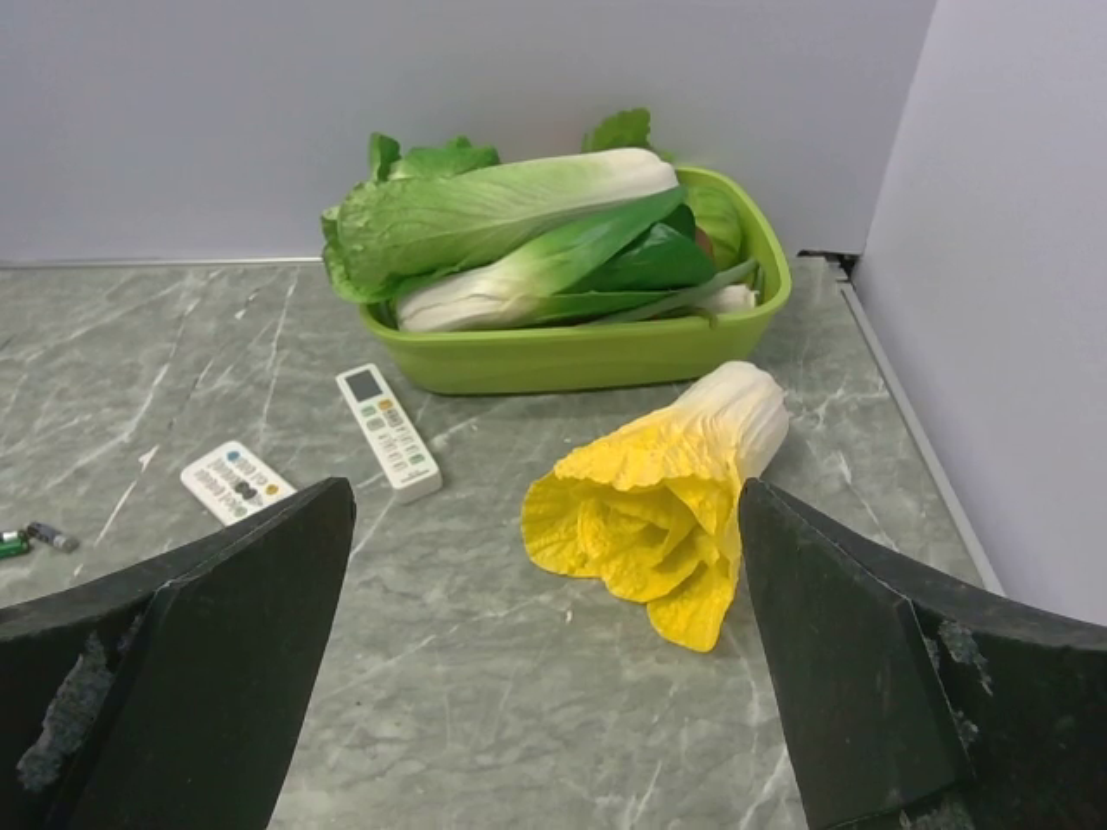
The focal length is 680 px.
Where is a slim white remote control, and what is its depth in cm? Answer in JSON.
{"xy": [412, 474], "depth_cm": 49.1}
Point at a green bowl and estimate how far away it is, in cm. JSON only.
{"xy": [559, 358], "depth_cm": 52.8}
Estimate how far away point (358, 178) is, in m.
0.710
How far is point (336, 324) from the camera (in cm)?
65.9
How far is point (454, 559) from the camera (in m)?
0.458
